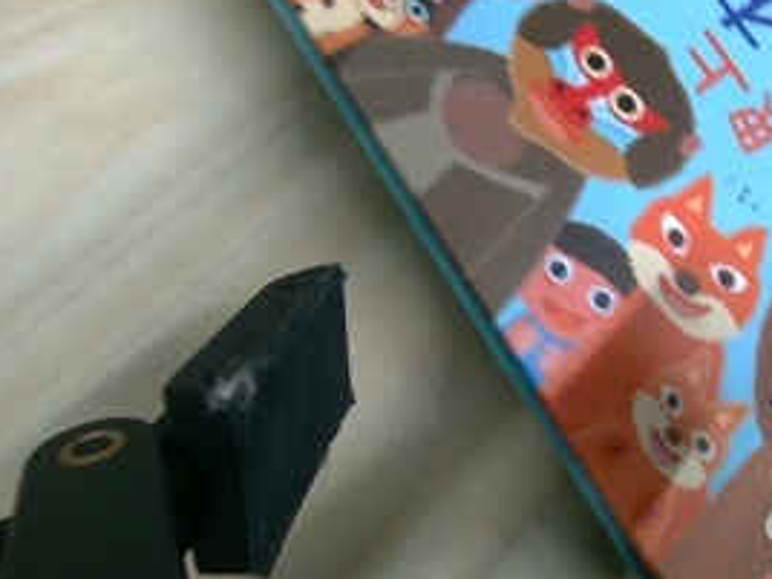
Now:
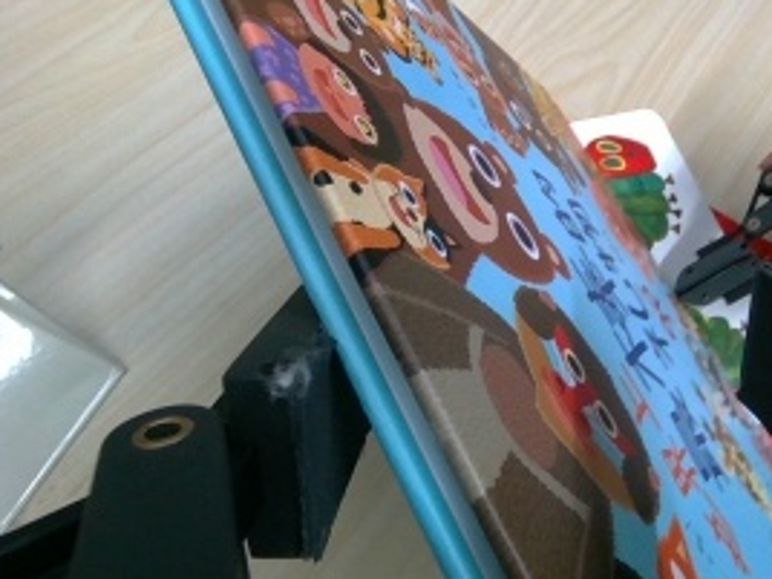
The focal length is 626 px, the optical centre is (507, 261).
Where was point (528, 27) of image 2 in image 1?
out of view
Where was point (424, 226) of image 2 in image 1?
moved
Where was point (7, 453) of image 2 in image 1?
out of view
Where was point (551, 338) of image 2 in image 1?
moved
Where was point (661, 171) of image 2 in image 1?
out of view
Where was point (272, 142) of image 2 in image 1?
moved
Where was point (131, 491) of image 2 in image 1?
on the gripper
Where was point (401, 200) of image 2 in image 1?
moved
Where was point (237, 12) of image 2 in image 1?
moved
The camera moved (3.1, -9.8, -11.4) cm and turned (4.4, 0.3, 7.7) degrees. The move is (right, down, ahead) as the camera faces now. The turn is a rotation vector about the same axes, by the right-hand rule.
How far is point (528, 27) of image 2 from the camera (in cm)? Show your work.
Match in image 1: out of view, so can't triangulate
Depth by eye ~ 38.6 cm
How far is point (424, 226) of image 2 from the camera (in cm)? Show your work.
Match in image 1: it moved, so can't triangulate
Depth by eye ~ 8.5 cm
